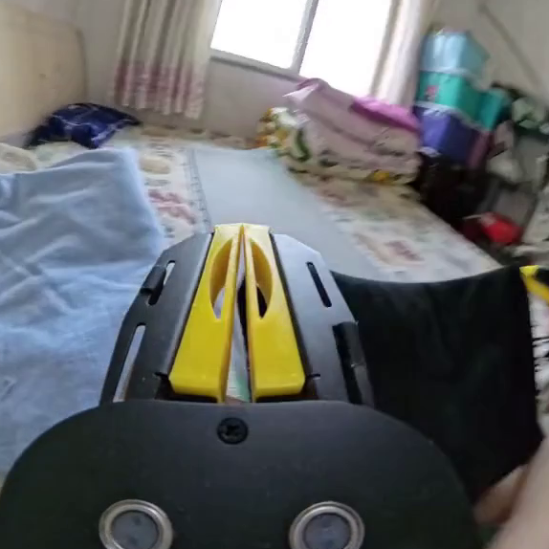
Q1. Out of the surface at <377, 138> and the surface at <241, 206>, which one is the farther away?
A1. The surface at <377, 138>

Q2. Out of the surface at <74, 95> and the surface at <446, 37>, which one is the farther away?
A2. The surface at <446, 37>

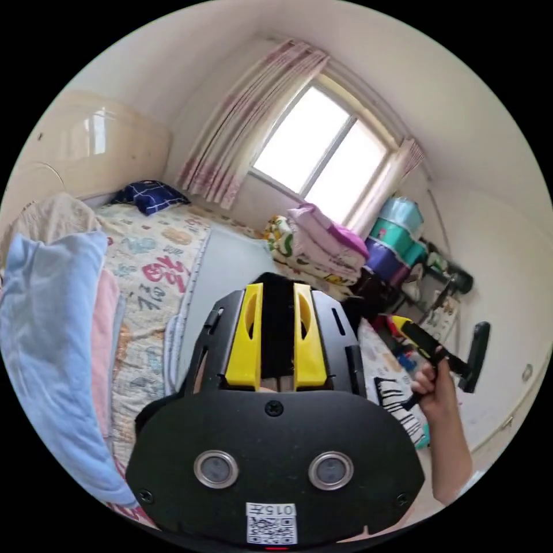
Q3. Out of the surface at <319, 352> and the surface at <263, 201>, which one is the farther away?
A3. The surface at <263, 201>

Q4. Out of the surface at <353, 272> and the surface at <283, 175>, which one is the farther away?
A4. The surface at <283, 175>

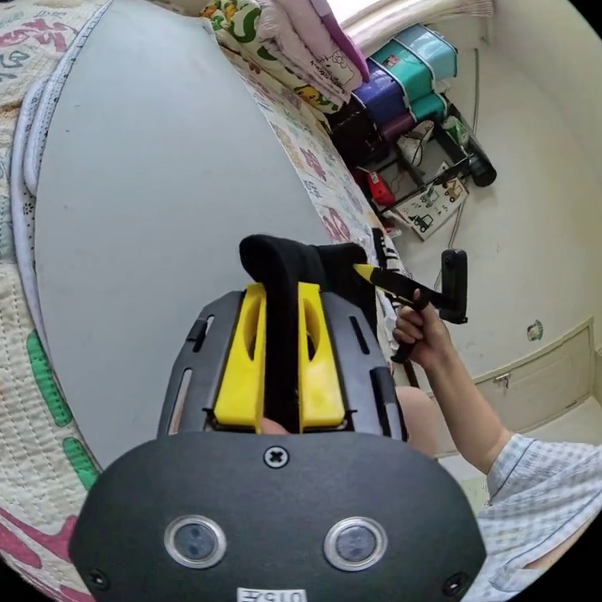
Q5. Out of the surface at <472, 298> and the surface at <132, 426>, which one is the farther away?
A5. The surface at <472, 298>

Q6. Out of the surface at <390, 198> and the surface at <376, 368>, which one is the farther away?
A6. The surface at <390, 198>

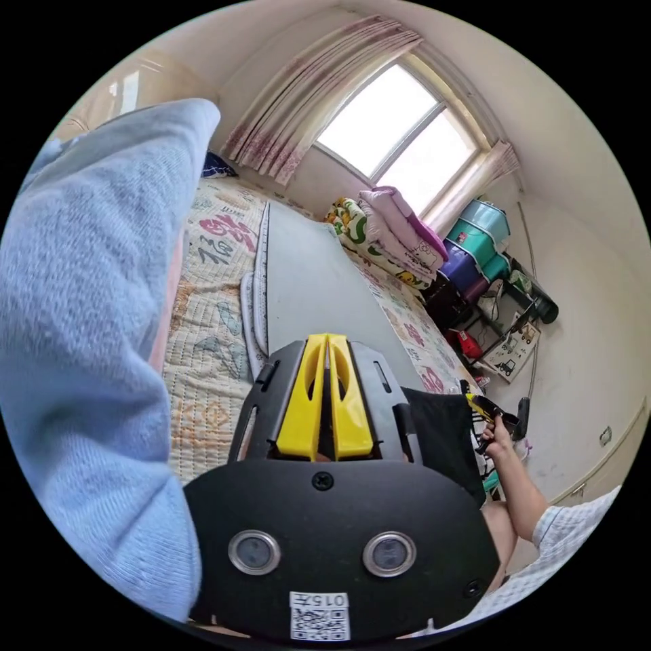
Q7. Out of the surface at <269, 433> and the surface at <443, 297>, which one is the farther away?
A7. The surface at <443, 297>

Q8. Out of the surface at <333, 203> and the surface at <471, 307>, which one is the farther away?
A8. The surface at <471, 307>

